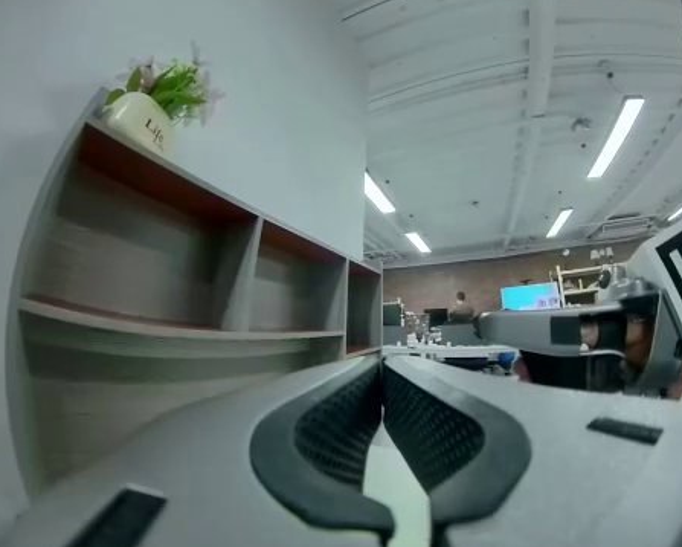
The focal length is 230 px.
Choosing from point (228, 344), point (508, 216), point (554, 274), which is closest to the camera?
point (228, 344)

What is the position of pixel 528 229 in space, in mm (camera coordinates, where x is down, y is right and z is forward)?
(-854, 3932, 3807)

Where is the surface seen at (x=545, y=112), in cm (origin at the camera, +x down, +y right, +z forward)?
(-150.5, 188.1, 131.9)

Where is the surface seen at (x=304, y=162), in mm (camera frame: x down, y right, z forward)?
(-374, -134, 737)

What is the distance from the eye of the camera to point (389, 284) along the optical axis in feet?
17.623

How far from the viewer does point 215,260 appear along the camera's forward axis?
1.507ft

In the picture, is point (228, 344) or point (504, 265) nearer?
point (228, 344)

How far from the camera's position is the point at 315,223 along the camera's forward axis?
30.50 inches

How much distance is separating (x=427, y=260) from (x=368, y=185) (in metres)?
3.089

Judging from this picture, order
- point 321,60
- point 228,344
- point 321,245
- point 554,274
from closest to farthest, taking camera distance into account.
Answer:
point 228,344, point 321,245, point 321,60, point 554,274

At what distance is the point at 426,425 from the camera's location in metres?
0.075

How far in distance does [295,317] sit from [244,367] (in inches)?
8.02

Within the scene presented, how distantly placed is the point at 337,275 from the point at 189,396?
0.456 meters

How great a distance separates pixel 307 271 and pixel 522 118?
2.594m

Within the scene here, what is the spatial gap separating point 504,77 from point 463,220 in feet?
9.512

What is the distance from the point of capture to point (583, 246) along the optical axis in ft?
11.486

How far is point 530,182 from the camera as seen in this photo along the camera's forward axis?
8.110ft

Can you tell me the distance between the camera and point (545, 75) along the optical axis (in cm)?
97.8

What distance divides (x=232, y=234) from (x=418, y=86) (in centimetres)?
208.9

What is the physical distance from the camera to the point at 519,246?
13.608ft

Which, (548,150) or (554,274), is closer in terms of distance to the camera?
(548,150)

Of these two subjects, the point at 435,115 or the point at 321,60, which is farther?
the point at 435,115

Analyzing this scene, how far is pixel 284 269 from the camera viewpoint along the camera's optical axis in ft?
2.112
